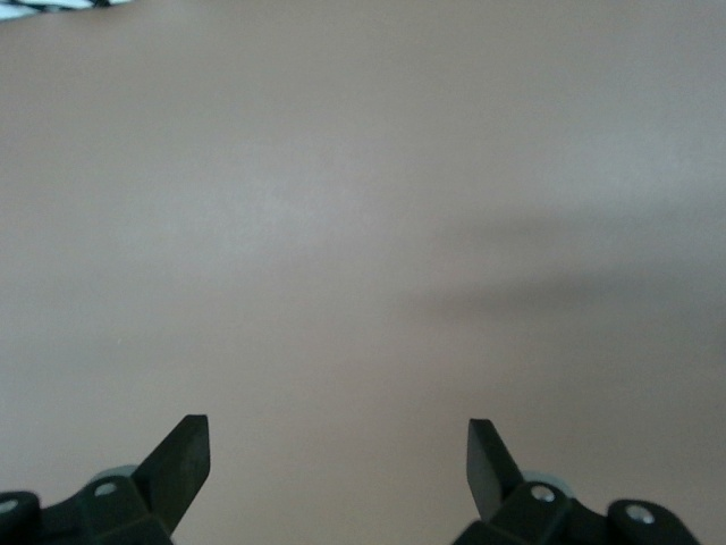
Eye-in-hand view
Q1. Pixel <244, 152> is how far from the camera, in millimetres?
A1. approximately 549 mm

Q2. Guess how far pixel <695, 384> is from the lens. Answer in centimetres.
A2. approximately 54.4 cm

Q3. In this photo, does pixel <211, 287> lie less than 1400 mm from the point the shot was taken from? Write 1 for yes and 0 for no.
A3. 1

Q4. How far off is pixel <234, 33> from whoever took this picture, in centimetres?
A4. approximately 53.2 cm

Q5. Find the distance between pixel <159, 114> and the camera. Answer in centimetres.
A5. approximately 55.1 cm

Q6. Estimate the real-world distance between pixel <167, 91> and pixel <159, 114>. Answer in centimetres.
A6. approximately 3.0 cm

